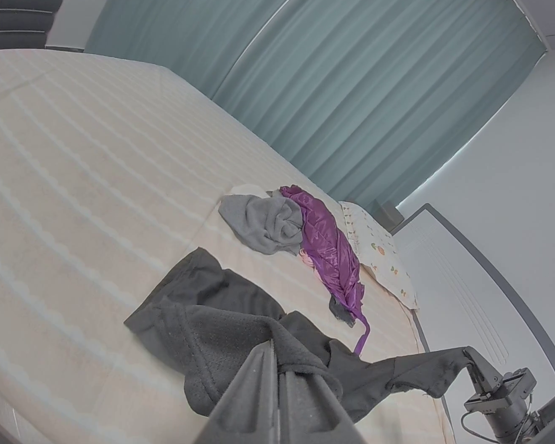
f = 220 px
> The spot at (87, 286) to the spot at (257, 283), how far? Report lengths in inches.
11.5 inches.
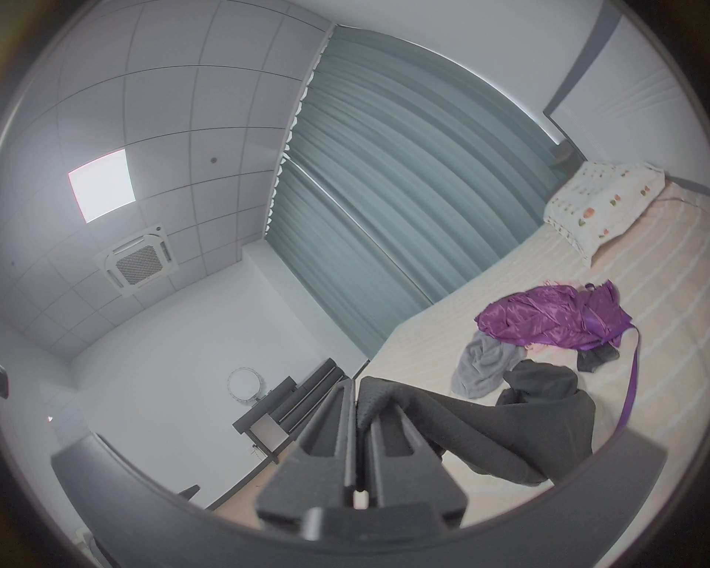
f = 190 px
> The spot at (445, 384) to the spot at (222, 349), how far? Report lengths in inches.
117.5 inches.
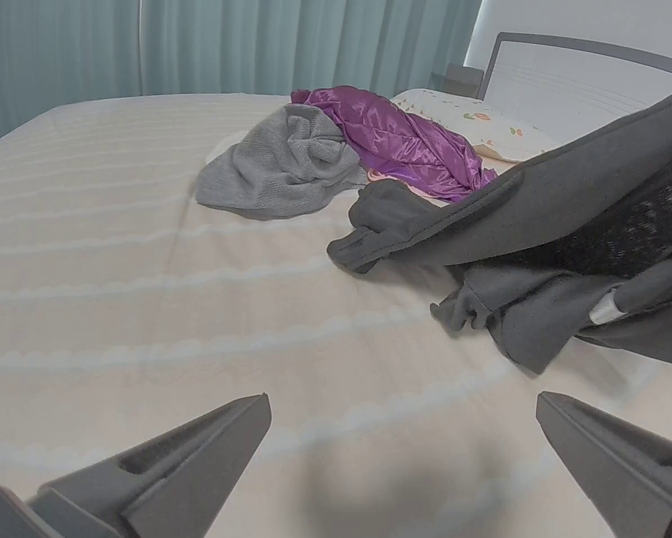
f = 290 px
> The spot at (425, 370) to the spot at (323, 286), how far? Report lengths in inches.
4.6 inches.
